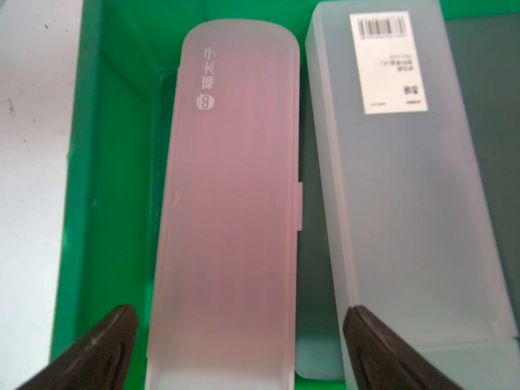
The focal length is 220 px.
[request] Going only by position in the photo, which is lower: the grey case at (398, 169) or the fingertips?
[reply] The fingertips
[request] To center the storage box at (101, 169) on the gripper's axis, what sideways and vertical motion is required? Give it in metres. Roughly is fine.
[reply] Left: 0.08m, up: 0.05m
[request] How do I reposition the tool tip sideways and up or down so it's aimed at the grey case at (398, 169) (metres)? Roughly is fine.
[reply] Right: 0.08m, up: 0.05m
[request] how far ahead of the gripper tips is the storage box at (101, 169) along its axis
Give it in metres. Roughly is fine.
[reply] ~0.05m
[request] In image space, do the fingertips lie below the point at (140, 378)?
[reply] No
